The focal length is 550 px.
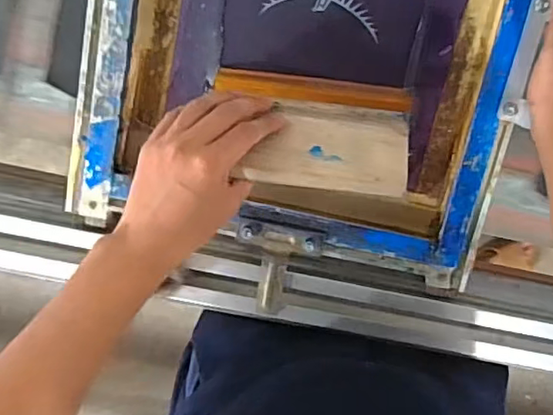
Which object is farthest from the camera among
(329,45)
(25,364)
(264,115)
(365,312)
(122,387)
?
(122,387)

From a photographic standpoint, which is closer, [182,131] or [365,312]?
[182,131]

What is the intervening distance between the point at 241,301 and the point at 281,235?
0.252 feet

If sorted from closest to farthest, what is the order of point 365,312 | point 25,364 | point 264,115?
point 25,364 < point 264,115 < point 365,312

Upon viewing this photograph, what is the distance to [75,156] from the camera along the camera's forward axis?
0.56 m

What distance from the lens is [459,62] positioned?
0.50 metres

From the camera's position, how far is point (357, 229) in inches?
21.40

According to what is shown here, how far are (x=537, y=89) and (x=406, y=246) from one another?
20.2 centimetres

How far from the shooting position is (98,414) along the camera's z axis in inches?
58.37

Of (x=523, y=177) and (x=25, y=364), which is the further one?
(x=523, y=177)

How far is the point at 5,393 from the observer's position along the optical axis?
39.9 centimetres

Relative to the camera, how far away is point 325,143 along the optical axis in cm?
47.0

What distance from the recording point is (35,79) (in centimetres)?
58.6

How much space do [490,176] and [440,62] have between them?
0.394 feet

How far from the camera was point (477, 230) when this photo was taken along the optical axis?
522 mm

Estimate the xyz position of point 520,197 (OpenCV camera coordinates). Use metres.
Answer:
(0.262, -0.010, 0.555)

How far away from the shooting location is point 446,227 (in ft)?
1.74

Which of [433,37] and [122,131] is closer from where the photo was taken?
[433,37]

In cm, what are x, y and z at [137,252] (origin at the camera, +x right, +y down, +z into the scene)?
(-9.6, 3.2, 42.9)

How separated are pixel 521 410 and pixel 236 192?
1.30 meters

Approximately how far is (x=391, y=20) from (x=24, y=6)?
35.0 cm

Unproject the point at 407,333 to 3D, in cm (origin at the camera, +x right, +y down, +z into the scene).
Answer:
(13.9, 13.2, 56.7)

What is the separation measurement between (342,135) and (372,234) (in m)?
0.12
